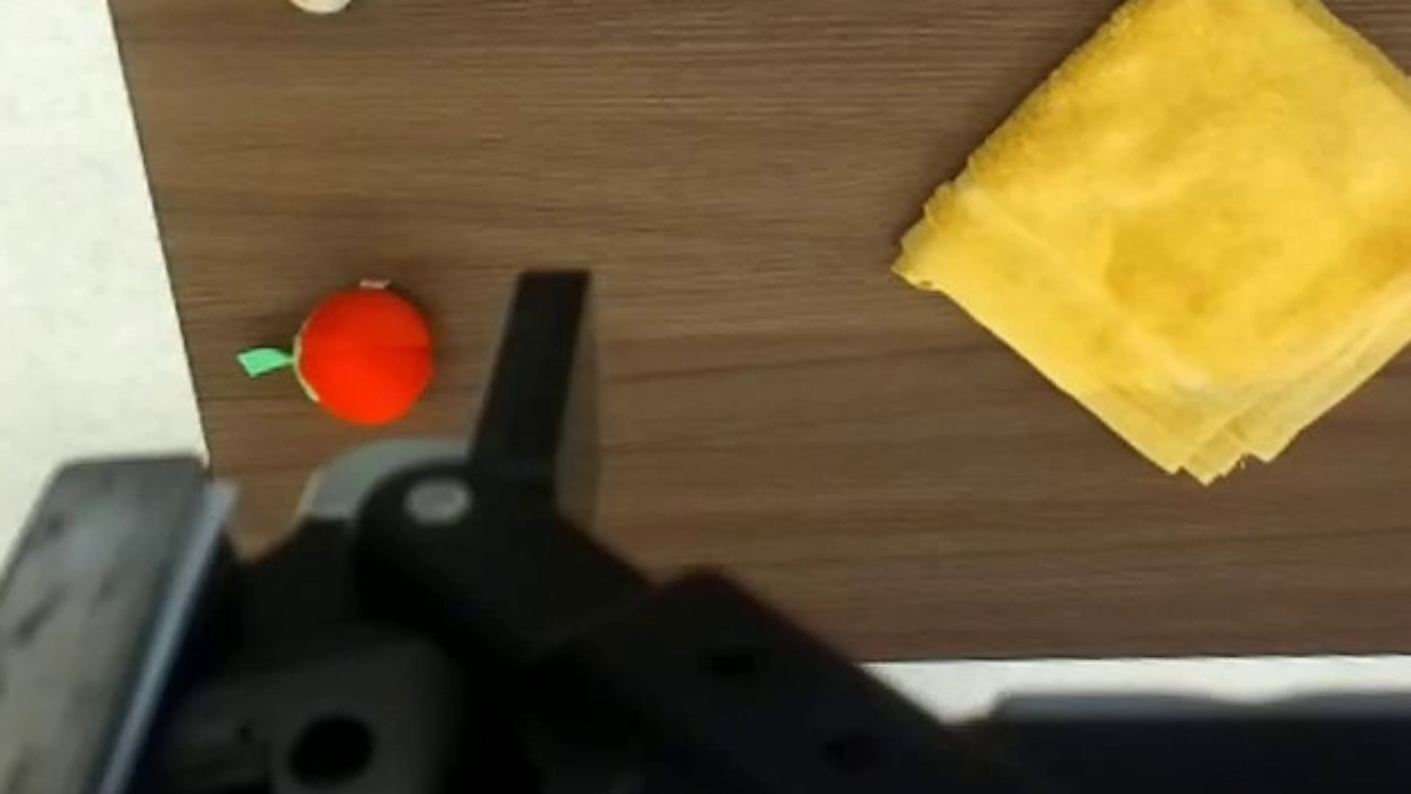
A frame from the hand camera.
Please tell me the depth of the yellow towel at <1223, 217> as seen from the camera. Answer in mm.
615
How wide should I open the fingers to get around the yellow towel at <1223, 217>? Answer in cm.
17.2
